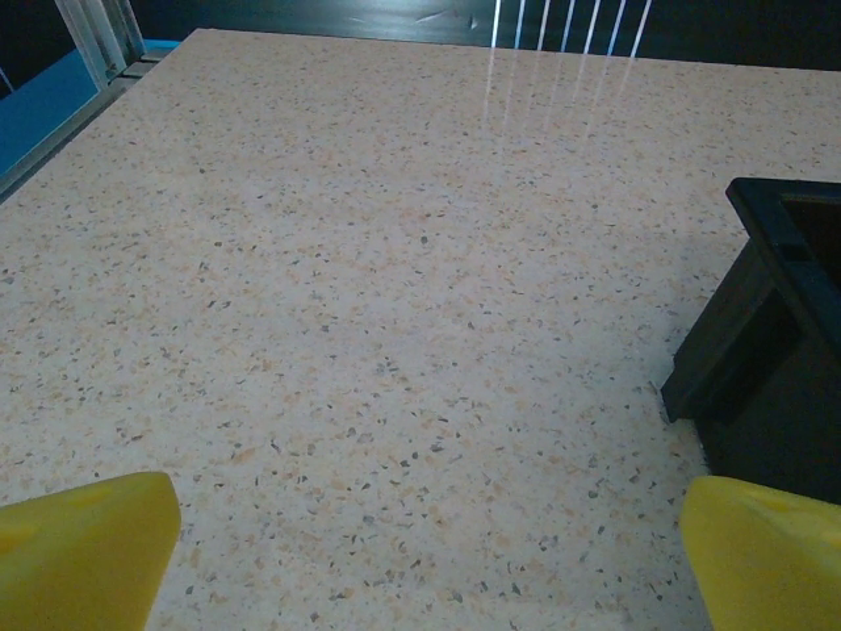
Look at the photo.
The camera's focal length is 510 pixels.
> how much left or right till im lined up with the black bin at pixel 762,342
right: 3.7 inches
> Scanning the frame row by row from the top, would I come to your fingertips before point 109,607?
yes
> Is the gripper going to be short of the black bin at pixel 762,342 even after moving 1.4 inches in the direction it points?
yes
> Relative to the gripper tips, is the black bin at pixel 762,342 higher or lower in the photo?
higher
